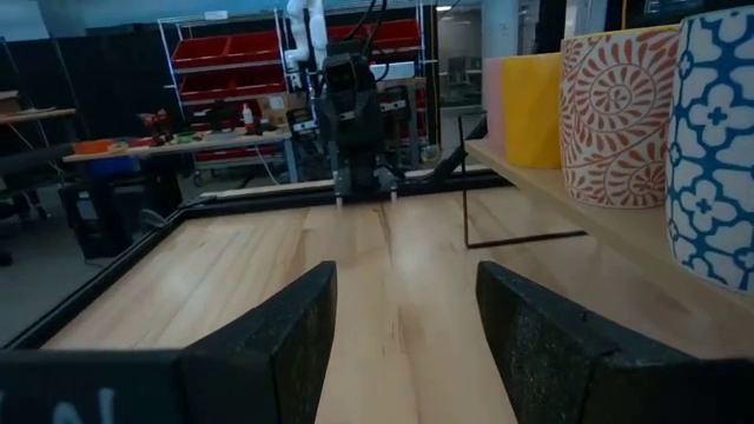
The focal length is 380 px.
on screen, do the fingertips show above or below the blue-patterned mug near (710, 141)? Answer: In the camera image, the fingertips are below the blue-patterned mug near (710, 141).
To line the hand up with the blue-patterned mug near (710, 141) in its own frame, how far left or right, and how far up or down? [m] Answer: The gripper should go 0.117 metres to the right and 0.033 metres up.
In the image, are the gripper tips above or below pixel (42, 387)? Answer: In the image, the gripper tips are above pixel (42, 387).
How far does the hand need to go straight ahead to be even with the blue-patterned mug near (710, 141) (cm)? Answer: About 5.0 centimetres, forward only.
